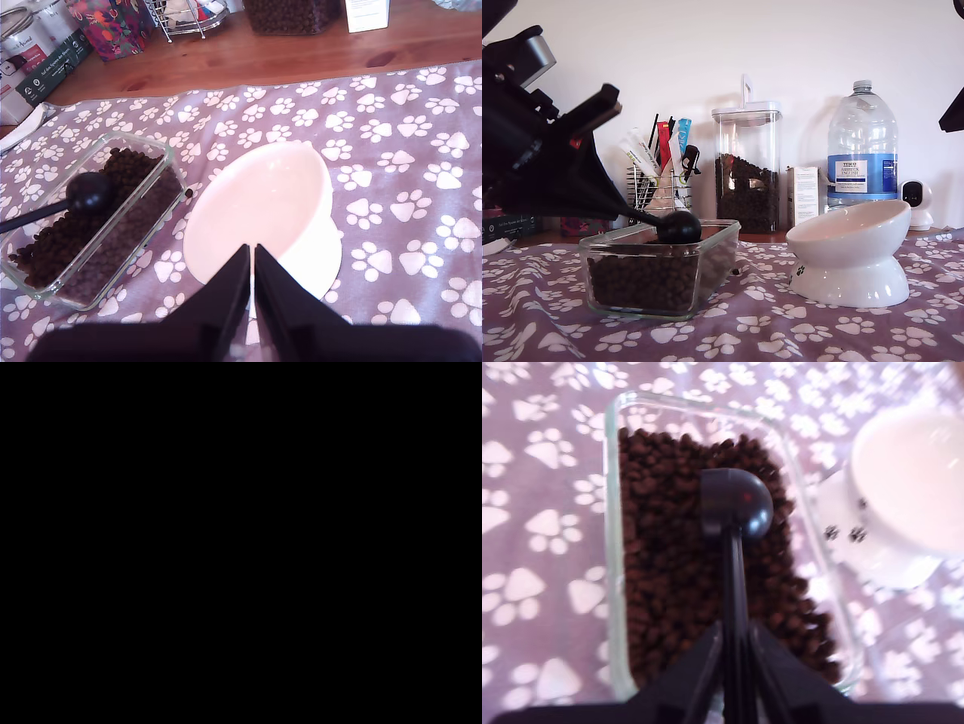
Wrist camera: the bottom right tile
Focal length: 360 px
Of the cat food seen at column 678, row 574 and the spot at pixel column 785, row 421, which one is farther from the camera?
The spot at pixel column 785, row 421.

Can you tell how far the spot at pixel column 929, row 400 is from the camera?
51.4 cm.

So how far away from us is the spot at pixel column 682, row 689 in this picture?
8.4 cm.

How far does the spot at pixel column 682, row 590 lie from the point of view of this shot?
18.7 cm.

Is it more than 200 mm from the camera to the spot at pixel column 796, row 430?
Yes.

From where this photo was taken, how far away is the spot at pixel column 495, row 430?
24.8 cm.

